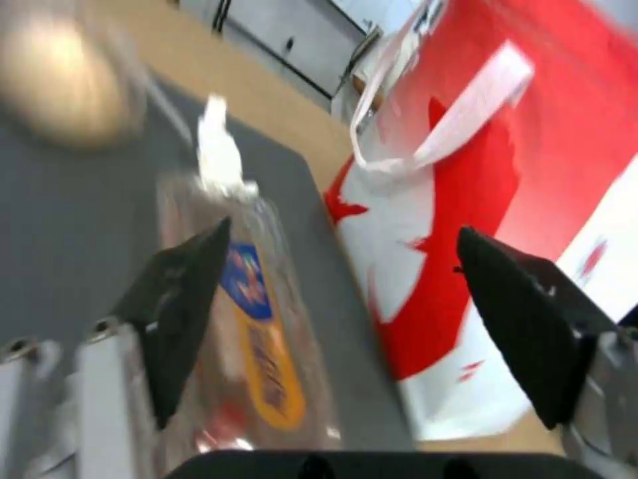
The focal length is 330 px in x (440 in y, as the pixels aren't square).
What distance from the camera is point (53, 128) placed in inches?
9.02

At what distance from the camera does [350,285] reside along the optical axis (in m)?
0.39

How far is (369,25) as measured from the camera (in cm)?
320.2

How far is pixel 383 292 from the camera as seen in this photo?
13.49 inches

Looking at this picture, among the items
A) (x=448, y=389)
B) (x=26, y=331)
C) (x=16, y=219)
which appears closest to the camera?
(x=26, y=331)

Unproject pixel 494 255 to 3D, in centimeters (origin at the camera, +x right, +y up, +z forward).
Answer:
(5.9, -0.4, 10.8)

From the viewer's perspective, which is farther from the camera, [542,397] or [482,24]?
[482,24]

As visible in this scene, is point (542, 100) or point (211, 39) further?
point (211, 39)

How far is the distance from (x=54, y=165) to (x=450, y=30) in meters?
0.32

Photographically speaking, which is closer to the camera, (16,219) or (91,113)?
(16,219)

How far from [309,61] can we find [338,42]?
0.34m

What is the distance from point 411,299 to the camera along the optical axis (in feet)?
1.02

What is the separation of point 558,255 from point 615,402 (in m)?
0.22

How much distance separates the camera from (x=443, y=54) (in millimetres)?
280

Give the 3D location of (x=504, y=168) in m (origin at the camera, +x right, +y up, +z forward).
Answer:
(0.145, 0.042, 0.250)

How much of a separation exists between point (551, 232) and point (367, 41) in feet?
7.19

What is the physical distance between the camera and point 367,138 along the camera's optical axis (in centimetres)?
36.0

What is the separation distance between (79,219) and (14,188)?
3.6cm

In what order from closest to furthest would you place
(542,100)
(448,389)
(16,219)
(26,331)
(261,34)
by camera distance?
1. (26,331)
2. (16,219)
3. (542,100)
4. (448,389)
5. (261,34)

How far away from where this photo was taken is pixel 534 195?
0.24 metres

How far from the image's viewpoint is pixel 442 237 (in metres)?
0.28

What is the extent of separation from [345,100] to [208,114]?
2.07m

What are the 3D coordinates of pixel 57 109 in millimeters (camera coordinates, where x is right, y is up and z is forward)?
(-183, 69, 224)
